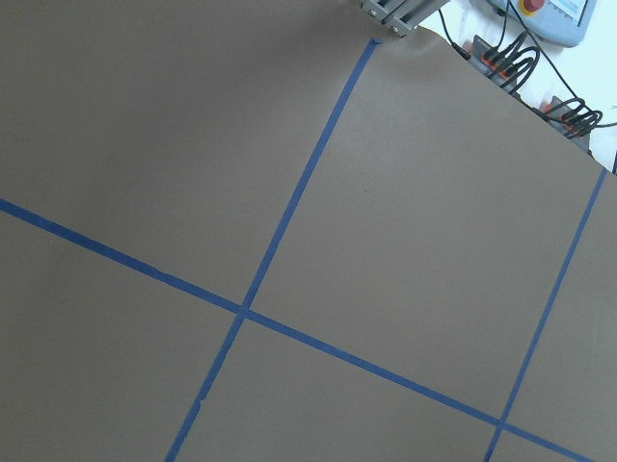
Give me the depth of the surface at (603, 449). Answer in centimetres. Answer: 67.1 cm
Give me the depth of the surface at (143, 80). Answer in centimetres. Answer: 44.8 cm
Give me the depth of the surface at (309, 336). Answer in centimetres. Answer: 51.2 cm
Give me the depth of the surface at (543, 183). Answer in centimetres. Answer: 61.9 cm
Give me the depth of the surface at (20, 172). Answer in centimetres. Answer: 41.5 cm
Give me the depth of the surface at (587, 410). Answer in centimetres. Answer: 65.9 cm
